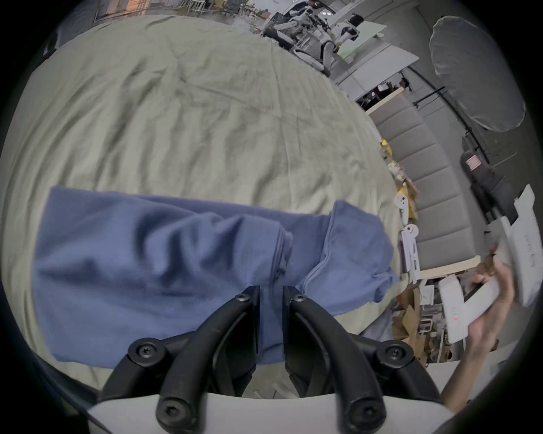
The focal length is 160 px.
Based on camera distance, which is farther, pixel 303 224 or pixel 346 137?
pixel 346 137

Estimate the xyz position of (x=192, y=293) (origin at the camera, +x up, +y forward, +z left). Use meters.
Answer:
(-0.060, 0.107, 0.062)

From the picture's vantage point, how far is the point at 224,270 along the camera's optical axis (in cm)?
12.2

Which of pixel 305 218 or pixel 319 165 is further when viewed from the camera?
pixel 319 165

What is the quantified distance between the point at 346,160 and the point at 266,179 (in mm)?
250

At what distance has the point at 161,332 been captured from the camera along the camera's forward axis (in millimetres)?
81

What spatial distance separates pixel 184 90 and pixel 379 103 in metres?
1.318

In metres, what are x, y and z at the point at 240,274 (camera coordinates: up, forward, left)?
(-0.047, 0.128, 0.026)

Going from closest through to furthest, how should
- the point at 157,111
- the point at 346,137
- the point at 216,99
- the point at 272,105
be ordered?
the point at 157,111
the point at 216,99
the point at 272,105
the point at 346,137

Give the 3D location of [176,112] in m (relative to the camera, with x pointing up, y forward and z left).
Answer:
(0.118, 0.134, 0.107)

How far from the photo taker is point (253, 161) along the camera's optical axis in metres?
0.176

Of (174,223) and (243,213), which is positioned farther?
(243,213)

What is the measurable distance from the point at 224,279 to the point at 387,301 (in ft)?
1.325

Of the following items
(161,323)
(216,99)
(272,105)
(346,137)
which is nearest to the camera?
(161,323)

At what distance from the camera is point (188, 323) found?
95mm

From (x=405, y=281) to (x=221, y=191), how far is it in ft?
2.097

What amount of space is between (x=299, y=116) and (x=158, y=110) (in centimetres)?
24.4

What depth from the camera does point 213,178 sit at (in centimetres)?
14.4

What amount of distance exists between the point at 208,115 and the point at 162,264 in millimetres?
168

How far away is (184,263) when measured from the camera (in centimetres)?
10.6

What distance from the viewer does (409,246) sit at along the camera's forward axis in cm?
50.0

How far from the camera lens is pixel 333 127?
0.359 meters

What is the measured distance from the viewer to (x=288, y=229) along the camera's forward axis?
17.3 centimetres
